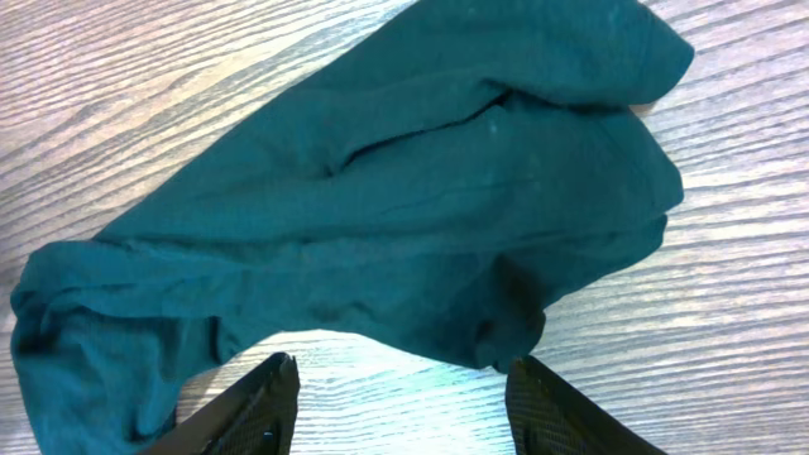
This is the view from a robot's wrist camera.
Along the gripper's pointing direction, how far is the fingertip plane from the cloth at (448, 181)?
11.4 centimeters
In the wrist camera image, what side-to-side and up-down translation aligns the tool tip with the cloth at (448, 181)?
Right by 2.2 centimeters and up by 0.9 centimeters
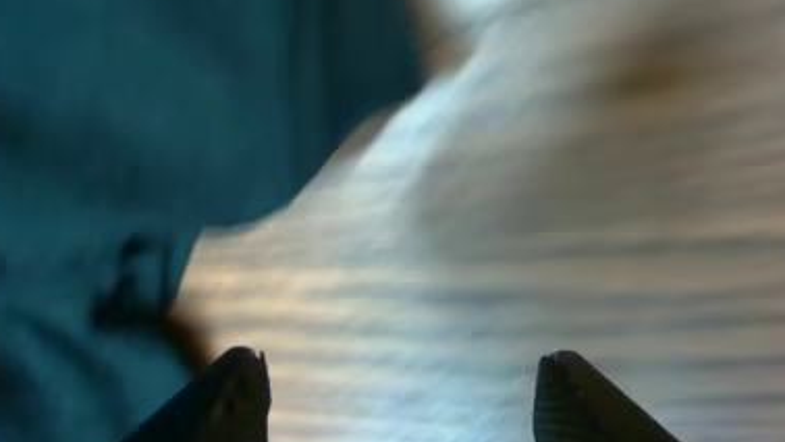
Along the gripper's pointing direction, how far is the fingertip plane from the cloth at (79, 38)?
8.6 centimeters
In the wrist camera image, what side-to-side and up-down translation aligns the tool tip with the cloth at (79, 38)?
Left by 7.8 centimeters and up by 2.6 centimeters
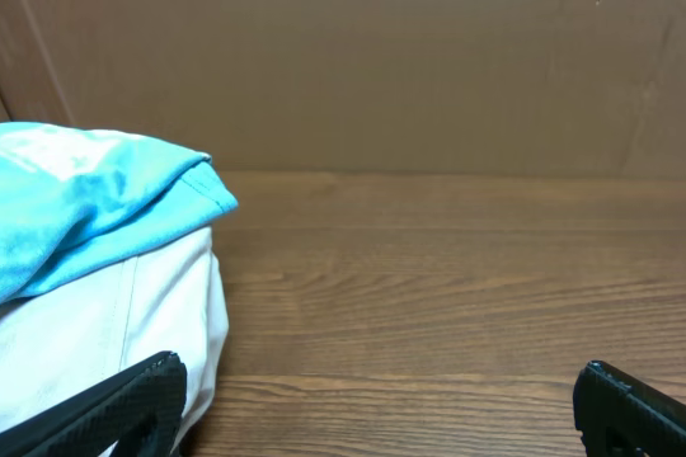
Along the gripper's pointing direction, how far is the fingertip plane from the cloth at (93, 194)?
17.7 centimeters
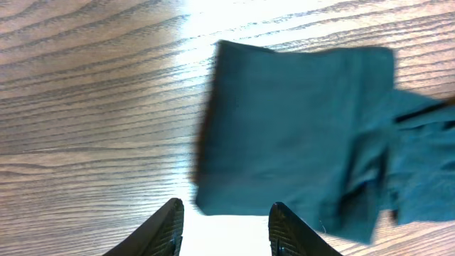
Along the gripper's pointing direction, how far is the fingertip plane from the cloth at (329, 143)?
12.2 centimeters
